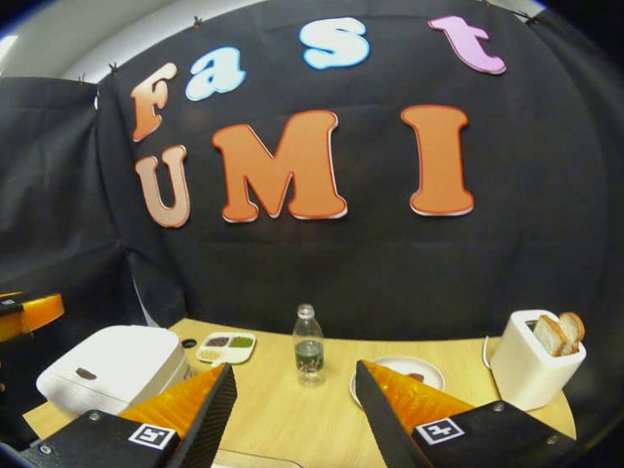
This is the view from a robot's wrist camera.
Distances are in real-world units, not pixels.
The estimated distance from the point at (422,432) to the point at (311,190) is 62.8 cm.
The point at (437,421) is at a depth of 6.5 cm.
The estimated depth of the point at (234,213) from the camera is 72.6 cm.
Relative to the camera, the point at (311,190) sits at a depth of 65.4 cm.
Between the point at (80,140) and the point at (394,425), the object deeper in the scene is the point at (80,140).
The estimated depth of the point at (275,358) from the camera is 61.8 cm.
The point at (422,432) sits 6.1 cm from the camera.
